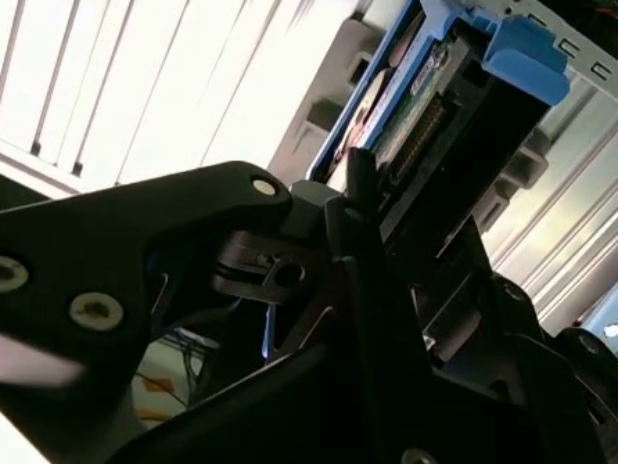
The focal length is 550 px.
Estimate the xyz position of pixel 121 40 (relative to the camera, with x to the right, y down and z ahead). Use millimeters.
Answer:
(-155, -159, 475)

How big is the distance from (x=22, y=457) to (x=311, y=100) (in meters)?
0.430

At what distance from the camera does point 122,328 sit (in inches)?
2.85

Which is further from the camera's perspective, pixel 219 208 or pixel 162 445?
pixel 219 208

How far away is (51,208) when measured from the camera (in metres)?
0.086

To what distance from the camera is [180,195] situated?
100mm

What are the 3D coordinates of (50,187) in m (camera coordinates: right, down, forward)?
(-0.248, -0.042, 0.553)

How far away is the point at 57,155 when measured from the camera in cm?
53.7

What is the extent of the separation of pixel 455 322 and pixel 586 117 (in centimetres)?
40.3

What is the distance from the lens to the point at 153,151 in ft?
1.713

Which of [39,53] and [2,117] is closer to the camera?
[39,53]

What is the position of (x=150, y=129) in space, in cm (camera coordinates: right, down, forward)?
(-14.2, -9.2, 51.1)

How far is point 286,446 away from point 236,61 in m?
0.440

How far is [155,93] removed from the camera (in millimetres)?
494

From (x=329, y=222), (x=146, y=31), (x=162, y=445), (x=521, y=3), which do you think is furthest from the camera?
(x=146, y=31)

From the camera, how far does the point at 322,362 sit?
8.4 cm

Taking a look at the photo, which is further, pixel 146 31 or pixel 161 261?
pixel 146 31

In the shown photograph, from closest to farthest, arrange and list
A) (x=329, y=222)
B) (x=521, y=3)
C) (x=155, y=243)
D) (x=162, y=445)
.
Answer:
(x=162, y=445), (x=155, y=243), (x=329, y=222), (x=521, y=3)

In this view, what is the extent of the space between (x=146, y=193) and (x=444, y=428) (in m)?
0.062

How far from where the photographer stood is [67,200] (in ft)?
0.292

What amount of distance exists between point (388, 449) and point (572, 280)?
0.533 metres

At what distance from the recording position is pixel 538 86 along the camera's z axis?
11.3cm

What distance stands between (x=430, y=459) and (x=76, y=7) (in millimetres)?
495
